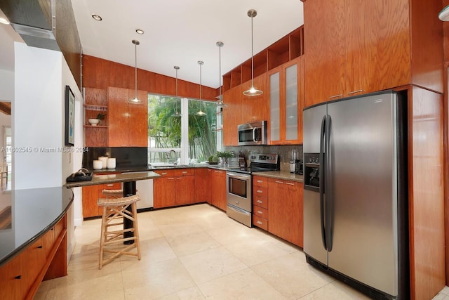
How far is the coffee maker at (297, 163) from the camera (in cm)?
330.7
